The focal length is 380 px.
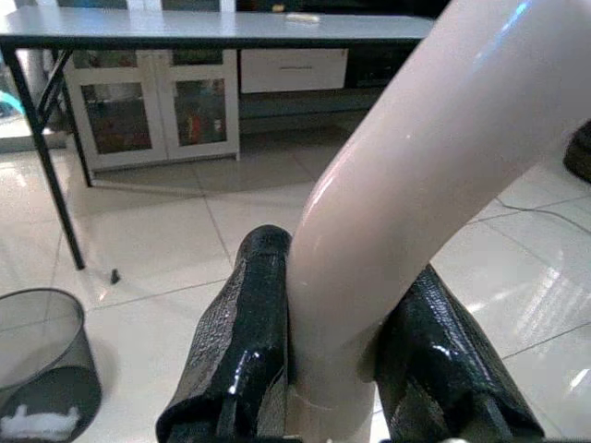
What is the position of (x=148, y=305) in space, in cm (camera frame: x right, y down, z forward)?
(-38.9, 23.0, 99.7)

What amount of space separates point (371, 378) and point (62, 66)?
1.093 meters

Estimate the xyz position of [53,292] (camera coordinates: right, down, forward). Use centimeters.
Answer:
(-47.8, 14.6, 74.2)

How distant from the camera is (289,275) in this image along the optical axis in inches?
2.66

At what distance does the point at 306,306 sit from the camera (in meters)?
0.065

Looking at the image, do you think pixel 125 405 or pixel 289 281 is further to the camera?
pixel 125 405

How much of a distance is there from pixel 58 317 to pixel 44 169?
1.260 feet

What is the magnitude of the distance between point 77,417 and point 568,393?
1.050 metres

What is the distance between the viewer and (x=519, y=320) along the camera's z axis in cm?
100.6

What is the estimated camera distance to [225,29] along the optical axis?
0.997 m

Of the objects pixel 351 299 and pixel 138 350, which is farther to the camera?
pixel 138 350

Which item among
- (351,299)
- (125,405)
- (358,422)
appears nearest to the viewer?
(351,299)

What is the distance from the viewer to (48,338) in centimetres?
79.3

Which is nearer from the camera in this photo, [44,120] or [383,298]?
[383,298]

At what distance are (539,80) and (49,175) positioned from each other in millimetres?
1089

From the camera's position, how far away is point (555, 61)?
7.2 centimetres

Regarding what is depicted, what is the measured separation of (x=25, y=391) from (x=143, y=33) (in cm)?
77.3

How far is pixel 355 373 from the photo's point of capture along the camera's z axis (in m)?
0.073

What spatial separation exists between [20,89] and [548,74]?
1.043m

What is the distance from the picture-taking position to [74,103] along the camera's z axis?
4.437 feet

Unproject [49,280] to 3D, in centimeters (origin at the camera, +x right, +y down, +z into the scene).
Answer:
(-69.2, 17.4, 105.8)

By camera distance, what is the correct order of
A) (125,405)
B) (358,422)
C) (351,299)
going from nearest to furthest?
(351,299) < (358,422) < (125,405)

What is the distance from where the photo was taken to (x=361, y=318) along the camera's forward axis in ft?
0.206
